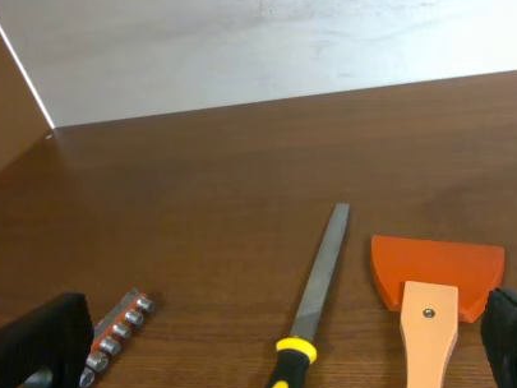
Where is the black-yellow handle located at (291, 366) vertically in the frame compared to the orange scraper located at (433, 290), up or down?
Answer:
down
Please determine whether the socket bit rail located at (116, 326) exceeds 20 inches in straight-line distance from the gripper's fingertips.
Answer:
no
Hey, the gripper's getting a bit close to the orange scraper located at (433, 290) — which way should it scoot sideways to back off?
Answer:
left
Quick one: in the image, is the black-yellow handle located at (291, 366) right of the socket bit rail located at (116, 326) or left of it?
Answer:
right
